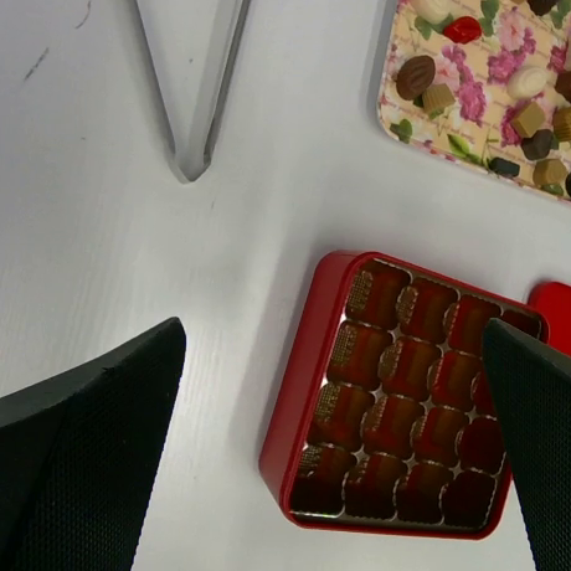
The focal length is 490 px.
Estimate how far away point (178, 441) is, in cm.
32.8
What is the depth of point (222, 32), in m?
0.323
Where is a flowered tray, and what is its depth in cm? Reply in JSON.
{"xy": [473, 133], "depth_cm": 40.6}
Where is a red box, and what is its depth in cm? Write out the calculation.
Position in the image: (369, 297)
Endpoints: (438, 536), (479, 289)
Apparent span = sqrt((479 - 438)**2 + (536 - 289)**2) = 250 px
Physical span ~ 18.3 cm
Distance from the camera = focal length * physical span / apparent span = 490 * 18.3 / 250 = 35.9 cm
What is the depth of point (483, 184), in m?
0.418
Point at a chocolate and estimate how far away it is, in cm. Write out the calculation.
Position in the image: (415, 75)
Endpoints: (398, 94), (432, 60)
Apparent span = sqrt((432 - 398)**2 + (94 - 60)**2) = 48 px
Physical span ~ 3.6 cm
Distance from the camera = focal length * physical span / apparent span = 490 * 3.6 / 48 = 36.8 cm
